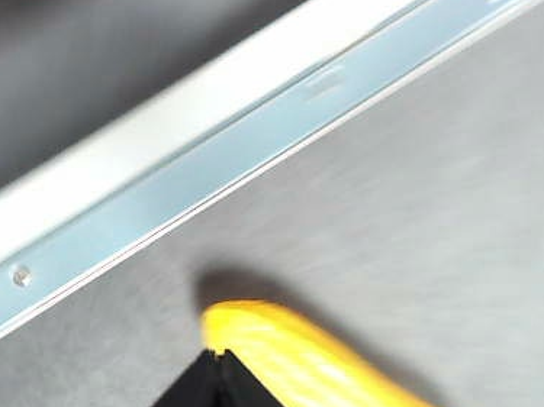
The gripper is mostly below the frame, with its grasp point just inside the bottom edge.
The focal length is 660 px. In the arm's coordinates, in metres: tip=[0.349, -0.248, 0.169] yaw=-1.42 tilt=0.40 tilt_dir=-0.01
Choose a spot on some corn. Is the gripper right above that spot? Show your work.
Corn: at (351, 397)
Going straight down, the gripper lands at: (195, 322)
Gap right in the image ≈ 0.057 m
Gap up in the image ≈ -0.026 m
Image right, in the arm's axes = (cos(yaw), sin(yaw)) = (cos(-1.42), sin(-1.42)) = (0.150, -0.989)
Image up, in the arm's axes = (-sin(yaw), cos(yaw)) = (0.989, 0.150)
Move = gap right × image right + gap up × image up = 0.057 × (0.150, -0.989) + (-0.026) × (0.989, 0.150) = (-0.017, -0.060) m
Target = tip + move = (0.349, -0.248) + (-0.017, -0.060) = (0.332, -0.308) m
Length of the move = √((-0.017)² + (-0.060)²) = 0.062 m
Lined up (within 0.02 m)? 0.062 ≥ 0.02, so no
